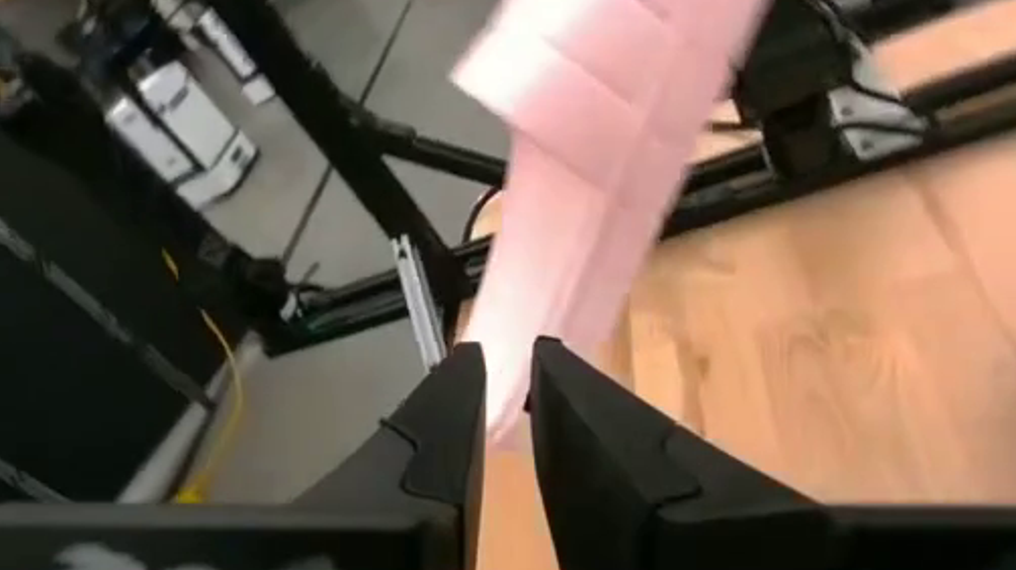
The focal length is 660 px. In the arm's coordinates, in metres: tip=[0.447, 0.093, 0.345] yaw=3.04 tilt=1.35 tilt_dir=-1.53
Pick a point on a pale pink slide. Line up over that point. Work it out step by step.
Pale pink slide: at (614, 41)
Going straight down, the gripper lands: below the image
Error right in the image ≈ 0.044 m
Error up in the image ≈ 0.100 m
Image right, in the arm's axes = (cos(yaw), sin(yaw)) = (cos(3.04), sin(3.04)) = (-0.995, 0.101)
Image up, in the arm's axes = (-sin(yaw), cos(yaw)) = (-0.101, -0.995)
Move = error right × image right + error up × image up = 0.044 × (-0.995, 0.101) + 0.100 × (-0.101, -0.995) = (-0.054, -0.095) m
Goal = tip + move = (0.447, 0.093) + (-0.054, -0.095) = (0.393, -0.002) m
Length of the move = √((-0.054)² + (-0.095)²) = 0.109 m
Already lined up (within 0.02 m)? 0.109 ≥ 0.02, so no
